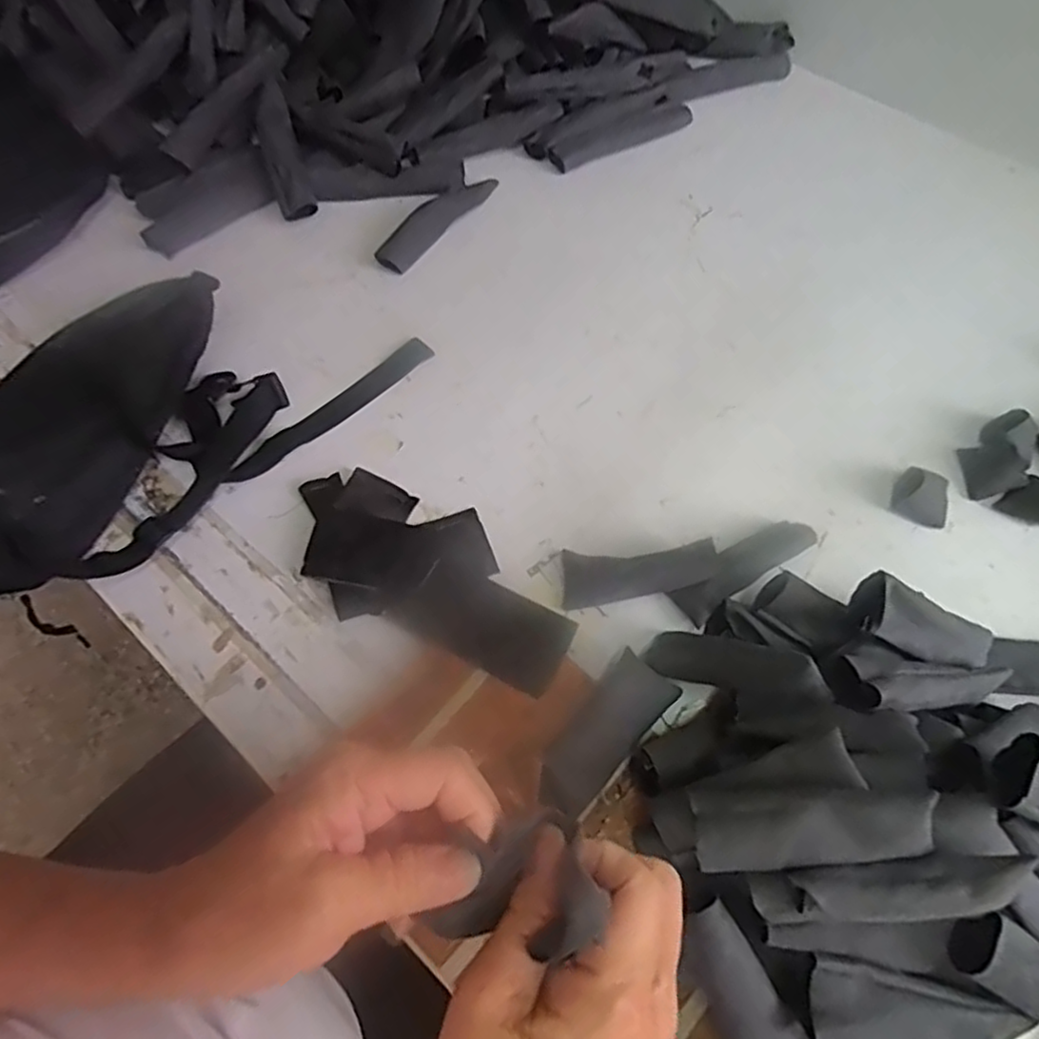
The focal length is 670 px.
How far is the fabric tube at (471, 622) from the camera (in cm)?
45.6
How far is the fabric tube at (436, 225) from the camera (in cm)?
62.6
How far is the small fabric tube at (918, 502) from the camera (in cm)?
48.8
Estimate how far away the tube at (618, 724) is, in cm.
41.4
